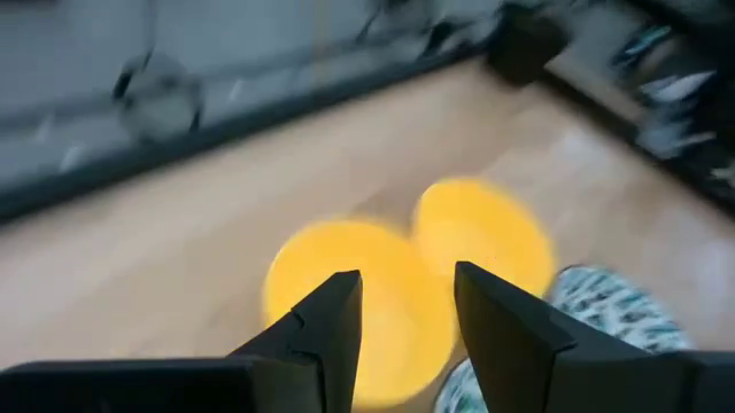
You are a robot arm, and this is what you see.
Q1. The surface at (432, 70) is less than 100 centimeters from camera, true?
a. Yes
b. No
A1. a

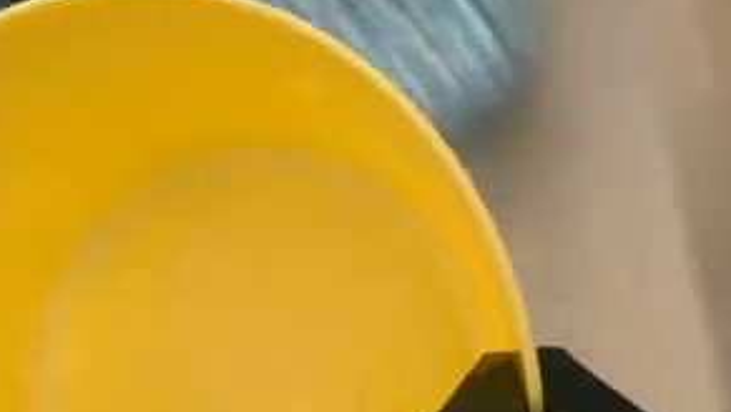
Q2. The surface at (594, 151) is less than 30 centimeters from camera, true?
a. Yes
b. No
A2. b

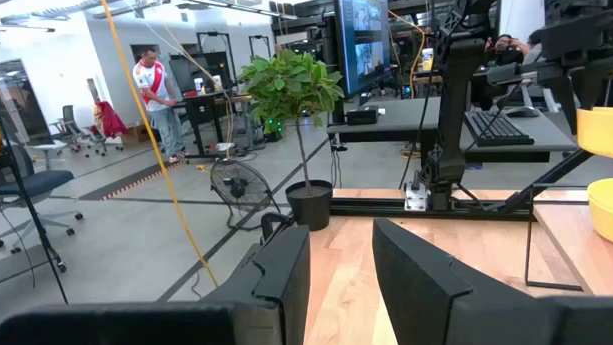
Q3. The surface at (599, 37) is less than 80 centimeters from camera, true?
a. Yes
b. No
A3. a

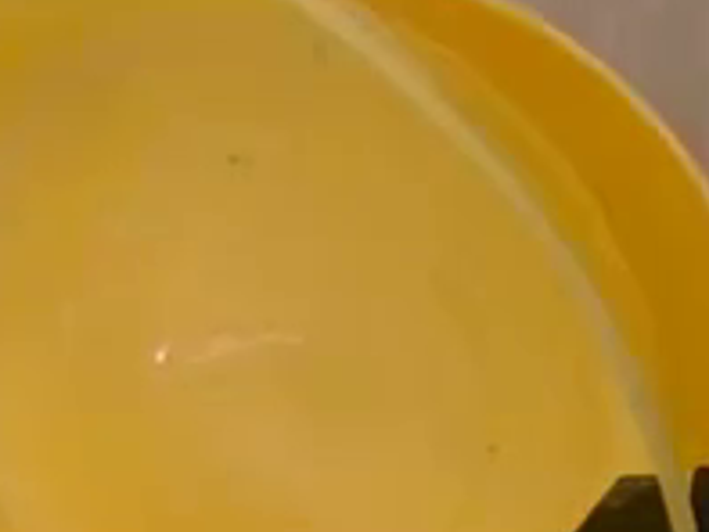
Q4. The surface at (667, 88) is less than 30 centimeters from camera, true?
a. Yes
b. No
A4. a

